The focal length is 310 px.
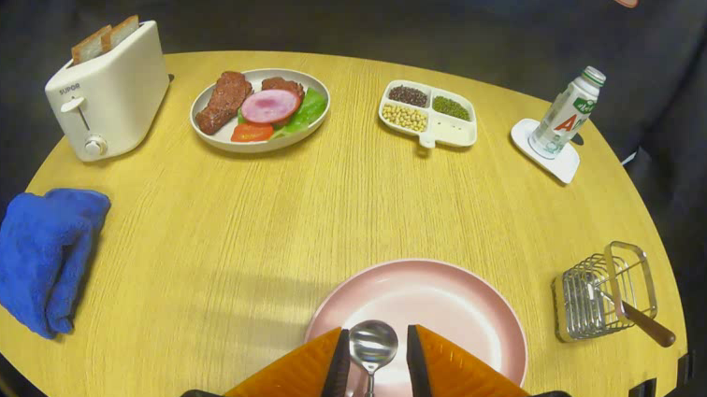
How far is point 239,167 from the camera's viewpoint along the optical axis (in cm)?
35.2

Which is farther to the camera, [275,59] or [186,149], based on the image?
[275,59]

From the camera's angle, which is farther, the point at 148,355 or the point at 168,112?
the point at 168,112

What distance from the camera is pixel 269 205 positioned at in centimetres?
32.2

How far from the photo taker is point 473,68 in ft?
1.94

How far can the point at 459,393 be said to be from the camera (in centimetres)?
7.6

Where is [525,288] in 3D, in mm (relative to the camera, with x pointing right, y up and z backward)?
(191, -115, -291)

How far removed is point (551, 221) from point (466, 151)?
175 mm

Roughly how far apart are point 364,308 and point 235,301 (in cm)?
11.7

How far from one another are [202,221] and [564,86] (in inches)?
32.28

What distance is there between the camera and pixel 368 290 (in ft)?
0.85

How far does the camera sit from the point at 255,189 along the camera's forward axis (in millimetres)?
334

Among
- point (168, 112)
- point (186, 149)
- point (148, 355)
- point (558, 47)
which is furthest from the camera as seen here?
point (558, 47)

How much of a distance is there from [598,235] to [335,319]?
0.41m

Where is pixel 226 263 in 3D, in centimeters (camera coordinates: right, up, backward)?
(-12.3, -7.0, -27.1)

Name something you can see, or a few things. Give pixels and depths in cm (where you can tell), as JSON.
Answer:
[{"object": "glossy pink plate", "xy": [468, 312], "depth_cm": 25.7}, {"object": "pale wood-grain worktop", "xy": [226, 256], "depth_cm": 27.6}, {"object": "cutlery holder", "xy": [604, 292]}, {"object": "smooth cream plastic-looking toaster", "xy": [108, 96]}]

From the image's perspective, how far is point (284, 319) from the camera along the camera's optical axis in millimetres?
244

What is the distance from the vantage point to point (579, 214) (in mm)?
386
